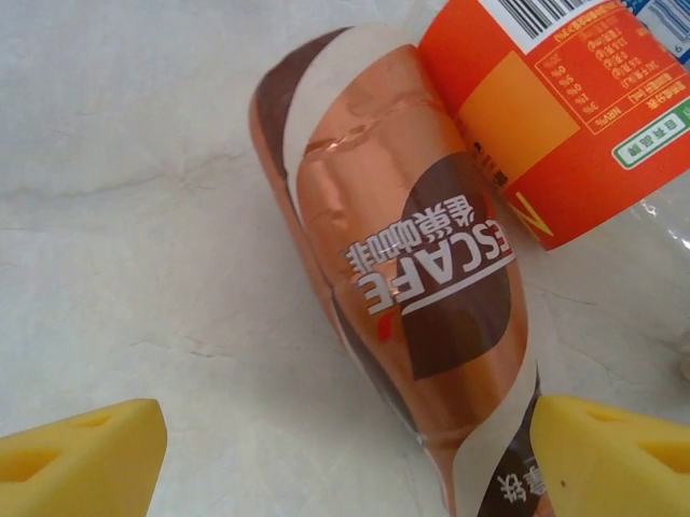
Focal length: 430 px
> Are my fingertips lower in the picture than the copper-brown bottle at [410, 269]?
Yep.
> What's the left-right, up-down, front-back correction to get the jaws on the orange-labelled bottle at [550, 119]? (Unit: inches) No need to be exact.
Right: 2 inches, up: 2 inches and forward: 2 inches.
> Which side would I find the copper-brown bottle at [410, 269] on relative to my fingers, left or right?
Right.
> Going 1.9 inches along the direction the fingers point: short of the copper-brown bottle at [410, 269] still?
Nope.
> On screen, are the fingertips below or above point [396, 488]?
The fingertips appear above point [396, 488] in the photo.
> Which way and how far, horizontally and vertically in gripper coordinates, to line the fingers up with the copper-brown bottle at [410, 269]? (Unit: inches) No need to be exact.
Right: 1 inch and up: 1 inch.
